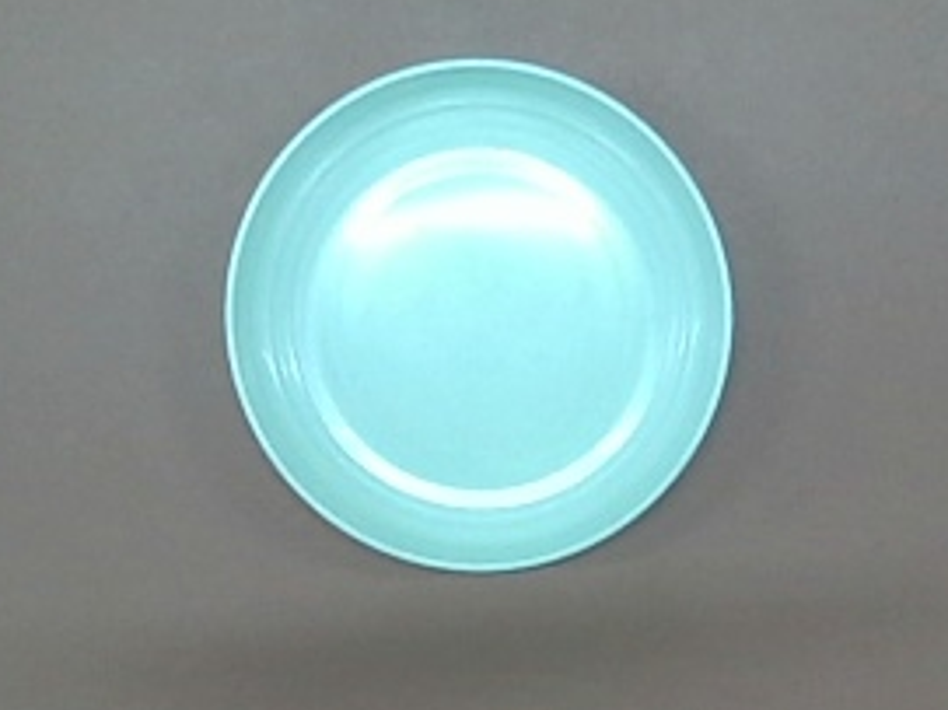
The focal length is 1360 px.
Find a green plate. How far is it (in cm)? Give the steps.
Pixel: (480, 320)
Edge pixels: (479, 61), (479, 571)
Size in the image = 571 − 61 = 510 px
Real size ≈ 19.6 cm
Depth = focal length × real size / size in the image = 1360 × 19.6 / 510 = 52.3 cm
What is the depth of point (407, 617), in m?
0.57
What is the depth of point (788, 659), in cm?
57.5
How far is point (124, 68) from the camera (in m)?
0.53
